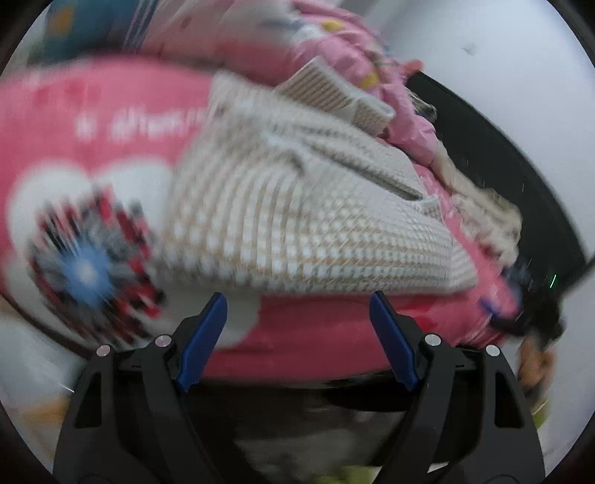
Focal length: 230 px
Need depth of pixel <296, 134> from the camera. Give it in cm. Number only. 25.6
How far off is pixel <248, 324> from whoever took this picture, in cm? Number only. 15.7
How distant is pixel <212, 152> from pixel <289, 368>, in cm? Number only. 20.4
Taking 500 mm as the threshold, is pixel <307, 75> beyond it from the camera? no
